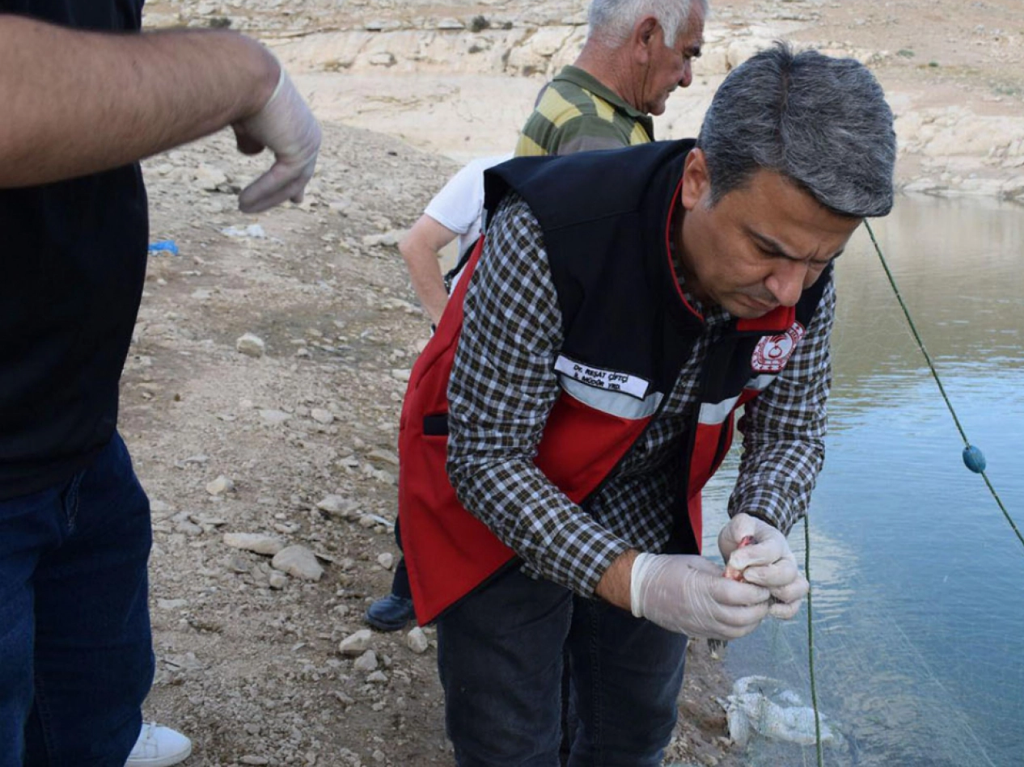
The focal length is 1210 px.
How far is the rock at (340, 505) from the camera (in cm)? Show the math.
Endpoints: (315, 504), (359, 510)
True span ≈ 13.9 cm
Apparent span = sqrt((359 - 315)^2 + (510 - 504)^2) = 44 px
Depth = focal length * true span / apparent span = 1210 * 13.9 / 44 = 382.2 cm
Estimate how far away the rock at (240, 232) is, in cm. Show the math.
Endpoints: (221, 231), (265, 232)
True span ≈ 26.6 cm
Apparent span = sqrt((265 - 221)^2 + (232 - 231)^2) = 44 px
Depth = focal length * true span / apparent span = 1210 * 26.6 / 44 = 731.5 cm
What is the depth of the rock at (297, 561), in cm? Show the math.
Endpoints: (275, 554), (322, 574)
True span ≈ 14.5 cm
Apparent span = sqrt((322 - 275)^2 + (574 - 554)^2) = 51 px
Depth = focal length * true span / apparent span = 1210 * 14.5 / 51 = 344.0 cm
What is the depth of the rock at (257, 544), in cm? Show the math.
Endpoints: (223, 536), (283, 548)
True span ≈ 17.2 cm
Apparent span = sqrt((283 - 223)^2 + (548 - 536)^2) = 61 px
Depth = focal length * true span / apparent span = 1210 * 17.2 / 61 = 341.2 cm
